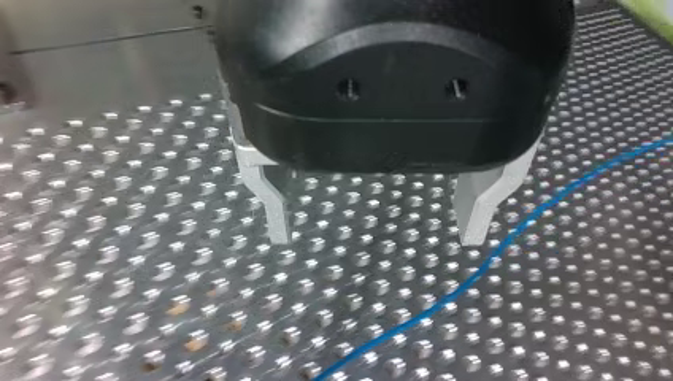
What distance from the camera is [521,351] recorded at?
0.272m

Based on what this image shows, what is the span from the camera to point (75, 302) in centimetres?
22.1

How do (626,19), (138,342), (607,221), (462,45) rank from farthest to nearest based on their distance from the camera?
(626,19), (607,221), (138,342), (462,45)

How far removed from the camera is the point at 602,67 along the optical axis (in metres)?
0.504

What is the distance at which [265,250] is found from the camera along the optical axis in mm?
266

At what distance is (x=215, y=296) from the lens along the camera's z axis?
0.242 m

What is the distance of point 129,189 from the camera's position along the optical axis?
0.266 m

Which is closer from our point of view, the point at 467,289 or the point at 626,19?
the point at 467,289

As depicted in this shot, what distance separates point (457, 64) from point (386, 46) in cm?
1.2

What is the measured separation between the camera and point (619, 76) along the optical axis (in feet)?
1.647

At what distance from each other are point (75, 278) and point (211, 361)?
76 mm

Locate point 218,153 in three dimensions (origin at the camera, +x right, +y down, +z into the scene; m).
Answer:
(-0.076, -0.032, 0.298)

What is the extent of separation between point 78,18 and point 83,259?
0.634 feet

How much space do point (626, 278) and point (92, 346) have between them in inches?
12.86

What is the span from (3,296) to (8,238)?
0.030 m

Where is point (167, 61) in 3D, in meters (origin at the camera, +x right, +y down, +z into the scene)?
(-0.120, -0.100, 0.333)

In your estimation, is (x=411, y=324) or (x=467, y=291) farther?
(x=467, y=291)

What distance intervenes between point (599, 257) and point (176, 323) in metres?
0.279

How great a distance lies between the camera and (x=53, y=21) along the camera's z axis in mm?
326

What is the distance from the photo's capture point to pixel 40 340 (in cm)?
20.9

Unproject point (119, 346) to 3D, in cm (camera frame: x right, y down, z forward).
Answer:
(-9.9, 6.3, 21.5)

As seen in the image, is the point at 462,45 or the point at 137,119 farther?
the point at 137,119

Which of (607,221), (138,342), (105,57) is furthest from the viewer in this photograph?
(607,221)
